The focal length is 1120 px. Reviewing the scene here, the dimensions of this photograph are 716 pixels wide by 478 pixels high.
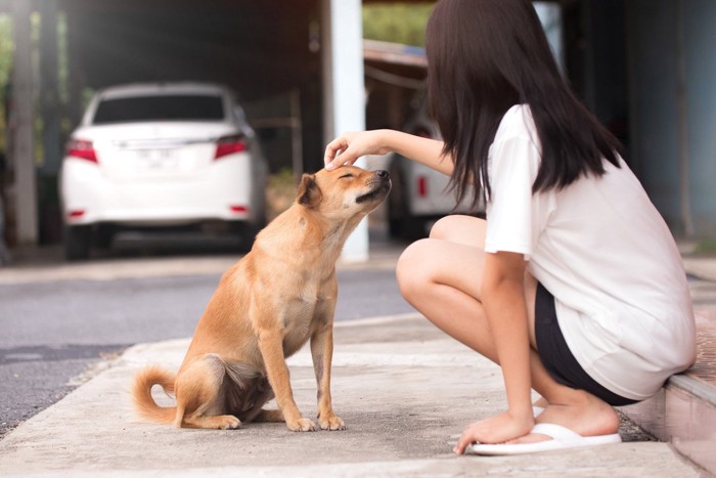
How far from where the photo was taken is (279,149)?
79.5 feet

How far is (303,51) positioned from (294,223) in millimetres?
17456

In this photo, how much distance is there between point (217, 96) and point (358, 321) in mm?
5557

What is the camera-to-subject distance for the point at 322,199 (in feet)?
13.4

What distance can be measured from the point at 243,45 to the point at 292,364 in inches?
674

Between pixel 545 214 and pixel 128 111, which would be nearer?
pixel 545 214

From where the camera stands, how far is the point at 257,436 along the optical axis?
386cm

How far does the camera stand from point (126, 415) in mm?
4312

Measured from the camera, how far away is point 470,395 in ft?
14.5

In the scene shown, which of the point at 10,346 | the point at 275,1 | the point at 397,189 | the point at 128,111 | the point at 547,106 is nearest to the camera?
the point at 547,106

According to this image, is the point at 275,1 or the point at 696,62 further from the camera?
the point at 275,1

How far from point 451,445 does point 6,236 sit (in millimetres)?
13072

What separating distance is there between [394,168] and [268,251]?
10.3 m

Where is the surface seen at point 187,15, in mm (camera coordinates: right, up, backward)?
(-3095, 4052, -20438)

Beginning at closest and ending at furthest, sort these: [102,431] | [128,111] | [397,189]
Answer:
[102,431], [128,111], [397,189]

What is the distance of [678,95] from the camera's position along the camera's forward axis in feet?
41.9

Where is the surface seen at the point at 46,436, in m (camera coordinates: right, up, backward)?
(-1.08, -0.68, -3.89)

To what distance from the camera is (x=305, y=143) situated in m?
20.4

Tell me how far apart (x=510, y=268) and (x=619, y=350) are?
389 mm

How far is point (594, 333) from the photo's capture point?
325 centimetres

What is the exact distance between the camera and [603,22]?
16750 millimetres

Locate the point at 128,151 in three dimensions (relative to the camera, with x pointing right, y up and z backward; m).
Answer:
(-2.22, 0.84, -10.88)

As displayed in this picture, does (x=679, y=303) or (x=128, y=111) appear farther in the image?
(x=128, y=111)
